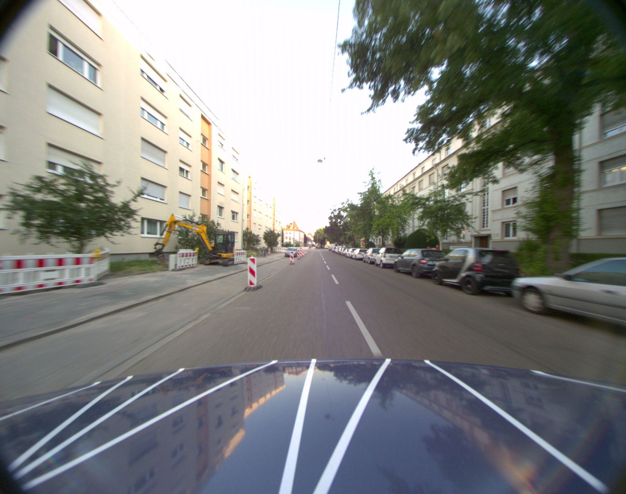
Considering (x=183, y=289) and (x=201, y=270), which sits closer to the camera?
(x=183, y=289)

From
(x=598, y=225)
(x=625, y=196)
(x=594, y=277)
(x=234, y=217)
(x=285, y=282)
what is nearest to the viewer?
(x=594, y=277)

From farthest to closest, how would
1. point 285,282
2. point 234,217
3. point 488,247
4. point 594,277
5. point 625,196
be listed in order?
point 234,217 > point 488,247 > point 625,196 > point 285,282 > point 594,277

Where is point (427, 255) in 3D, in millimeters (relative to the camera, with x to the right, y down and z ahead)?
(5412, 269, 10530)

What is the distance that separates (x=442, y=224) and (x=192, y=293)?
16.8 m

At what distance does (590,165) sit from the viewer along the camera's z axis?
14352mm

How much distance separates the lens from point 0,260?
28.8ft

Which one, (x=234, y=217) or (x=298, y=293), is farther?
(x=234, y=217)

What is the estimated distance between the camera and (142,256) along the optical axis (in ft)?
50.8

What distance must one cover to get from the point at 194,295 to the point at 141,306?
5.42 ft

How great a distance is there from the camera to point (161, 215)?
16954mm

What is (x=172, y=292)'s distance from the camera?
764 cm

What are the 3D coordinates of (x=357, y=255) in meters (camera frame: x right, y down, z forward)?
(5.06, 0.72, 25.90)

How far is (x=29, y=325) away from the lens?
439 centimetres

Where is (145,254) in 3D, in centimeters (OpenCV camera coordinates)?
(-1196, 32, 1553)

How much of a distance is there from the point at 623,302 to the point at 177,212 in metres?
22.9

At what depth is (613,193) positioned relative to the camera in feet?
43.3

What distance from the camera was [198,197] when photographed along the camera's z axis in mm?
21608

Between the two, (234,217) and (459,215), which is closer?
(459,215)

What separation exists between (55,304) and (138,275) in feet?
16.4

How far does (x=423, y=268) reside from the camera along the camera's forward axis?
404 inches

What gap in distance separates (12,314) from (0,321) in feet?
1.67

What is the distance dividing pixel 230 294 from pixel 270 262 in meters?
14.1
